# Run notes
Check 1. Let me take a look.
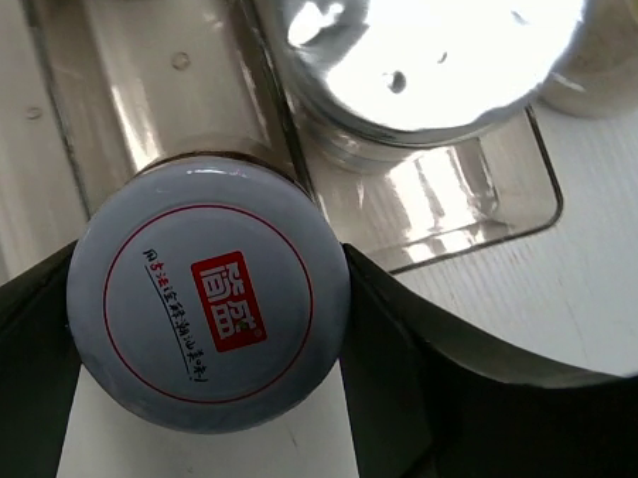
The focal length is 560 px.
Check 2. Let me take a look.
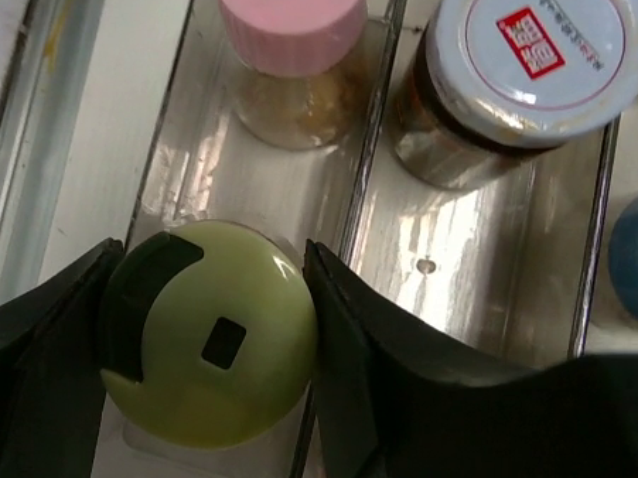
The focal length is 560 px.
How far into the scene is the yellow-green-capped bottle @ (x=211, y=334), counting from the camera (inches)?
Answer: approximately 4.4 inches
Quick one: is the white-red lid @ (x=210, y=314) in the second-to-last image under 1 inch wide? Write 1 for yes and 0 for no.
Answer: 0
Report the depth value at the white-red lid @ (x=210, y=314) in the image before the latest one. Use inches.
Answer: approximately 4.4 inches
